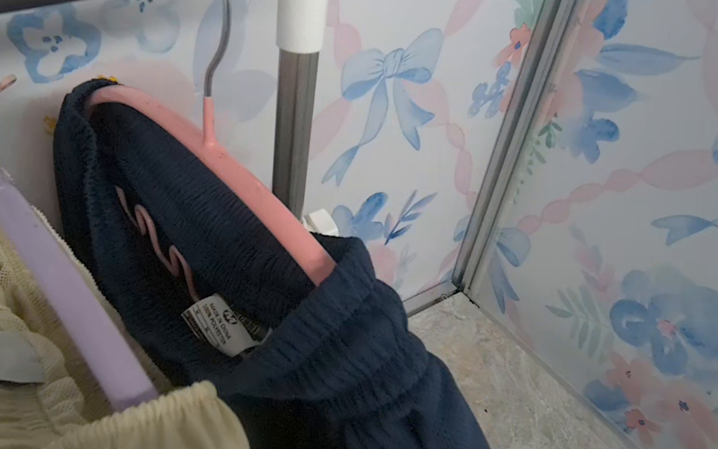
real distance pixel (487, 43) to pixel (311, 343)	56.9 cm
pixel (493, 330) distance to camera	82.8 cm
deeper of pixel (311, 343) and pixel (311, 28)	pixel (311, 28)
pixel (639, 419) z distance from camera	76.1 cm
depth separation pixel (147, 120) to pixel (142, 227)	4.0 cm
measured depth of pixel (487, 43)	64.5 cm
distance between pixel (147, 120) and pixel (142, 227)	6.8 cm
